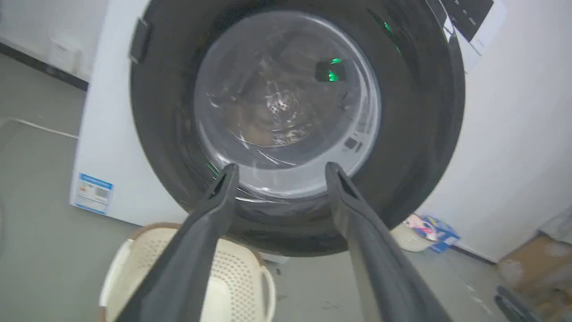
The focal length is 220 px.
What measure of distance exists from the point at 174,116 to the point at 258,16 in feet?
0.731

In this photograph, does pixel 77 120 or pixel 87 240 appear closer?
pixel 87 240

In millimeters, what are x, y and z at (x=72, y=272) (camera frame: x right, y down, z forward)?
(-440, 238, 424)

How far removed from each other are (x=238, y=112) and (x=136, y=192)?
0.988 ft

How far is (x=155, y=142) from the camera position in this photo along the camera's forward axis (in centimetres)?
39.6

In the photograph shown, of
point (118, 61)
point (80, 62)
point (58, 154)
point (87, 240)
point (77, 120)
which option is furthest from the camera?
point (80, 62)

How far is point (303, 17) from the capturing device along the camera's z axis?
353 mm

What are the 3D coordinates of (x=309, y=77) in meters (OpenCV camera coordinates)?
(0.046, -0.152, 0.421)

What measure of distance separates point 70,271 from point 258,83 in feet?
1.783

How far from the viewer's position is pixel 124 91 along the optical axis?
374 mm

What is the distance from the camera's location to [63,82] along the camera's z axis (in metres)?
0.805

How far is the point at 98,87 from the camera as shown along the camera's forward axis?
36.6cm

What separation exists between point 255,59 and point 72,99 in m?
0.821

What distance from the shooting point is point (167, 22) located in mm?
306

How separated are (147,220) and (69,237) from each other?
158 millimetres

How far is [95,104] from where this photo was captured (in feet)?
1.247

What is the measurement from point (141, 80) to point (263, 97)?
210 mm

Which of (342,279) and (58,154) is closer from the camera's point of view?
(58,154)

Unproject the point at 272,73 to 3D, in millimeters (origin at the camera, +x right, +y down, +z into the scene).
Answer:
(-25, -160, 417)

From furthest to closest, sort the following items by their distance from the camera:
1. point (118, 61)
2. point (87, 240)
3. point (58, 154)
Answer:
point (58, 154), point (87, 240), point (118, 61)

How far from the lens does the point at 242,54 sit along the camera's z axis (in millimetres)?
388

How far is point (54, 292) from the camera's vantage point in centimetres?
38.5
